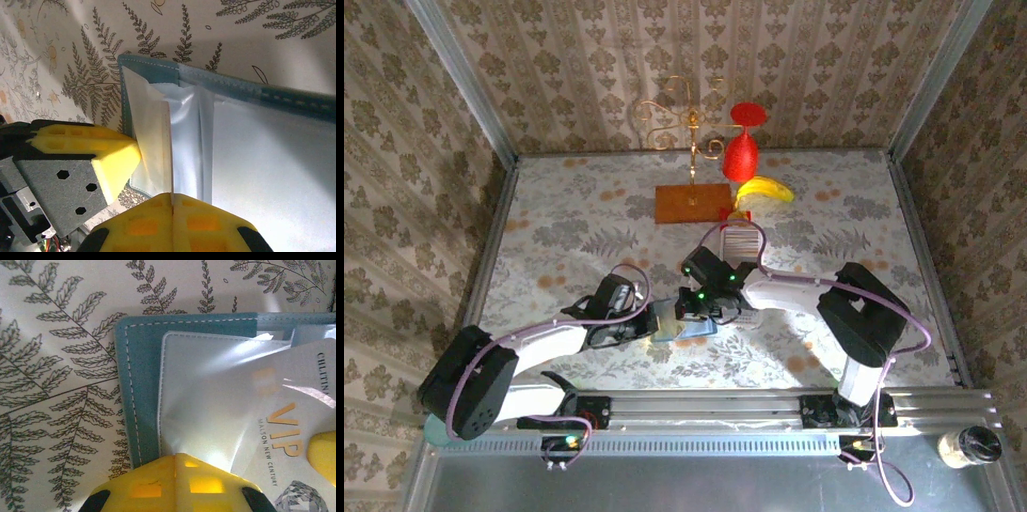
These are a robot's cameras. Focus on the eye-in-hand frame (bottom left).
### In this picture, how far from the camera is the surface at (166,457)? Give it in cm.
8.7 centimetres.

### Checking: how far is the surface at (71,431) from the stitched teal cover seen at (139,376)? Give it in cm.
3.0 centimetres.

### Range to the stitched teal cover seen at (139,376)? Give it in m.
0.078 metres.

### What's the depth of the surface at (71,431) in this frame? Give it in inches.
2.8 inches.

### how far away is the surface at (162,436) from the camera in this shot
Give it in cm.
8.5 centimetres.

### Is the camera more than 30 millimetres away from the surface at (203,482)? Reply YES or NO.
YES.

